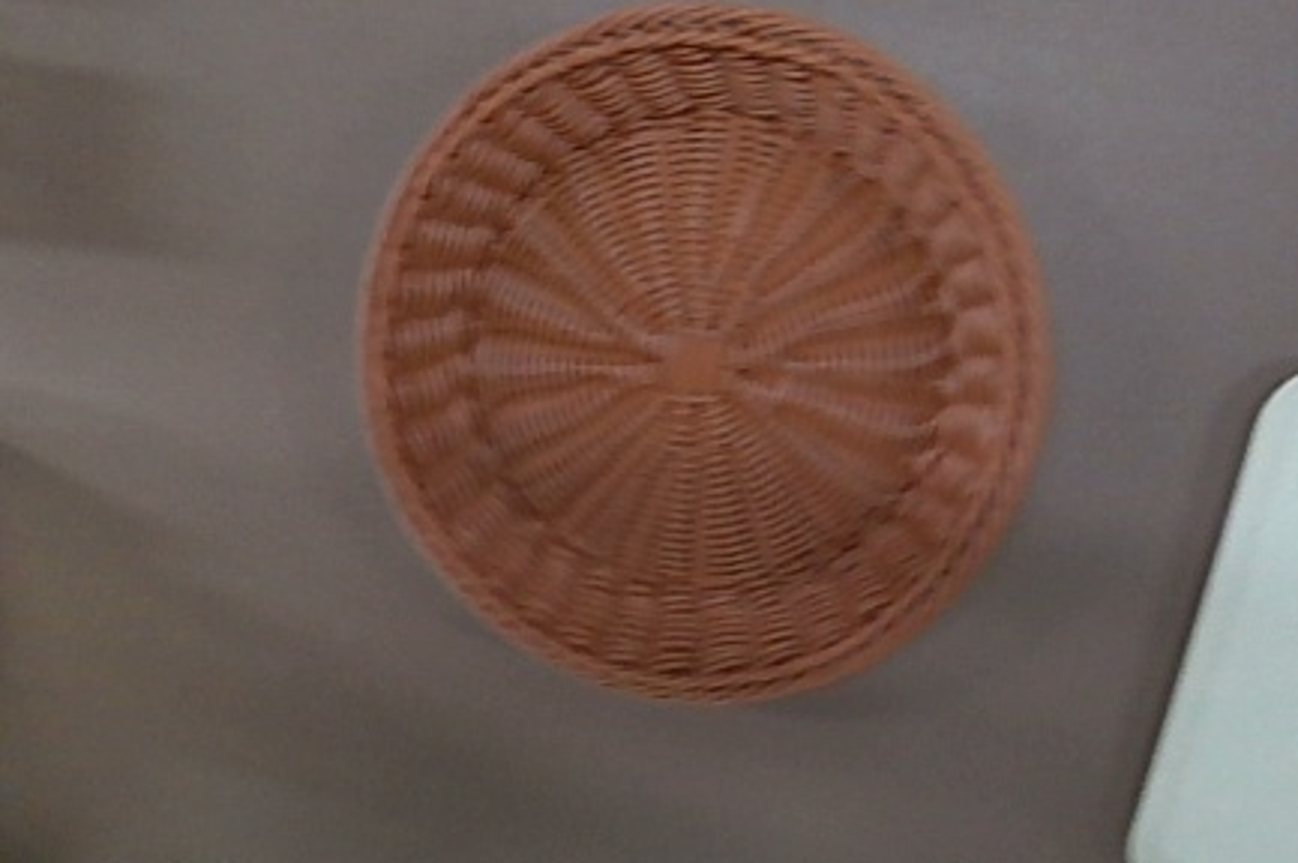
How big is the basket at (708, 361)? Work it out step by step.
True size ≈ 28.9 cm
Opposite edges: (705, 4), (705, 699)
Size in pixels = 699 − 4 = 695 px
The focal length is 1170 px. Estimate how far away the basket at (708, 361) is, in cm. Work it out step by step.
Distance = focal length × true size / size in pixels = 1170 × 28.9 / 695 = 48.7 cm
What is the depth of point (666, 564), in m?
0.552
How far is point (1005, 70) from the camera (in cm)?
49.0
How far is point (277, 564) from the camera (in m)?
0.602
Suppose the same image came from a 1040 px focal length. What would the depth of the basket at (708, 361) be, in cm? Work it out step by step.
Distance = focal length × true size / size in pixels = 1040 × 28.9 / 695 = 43.2 cm
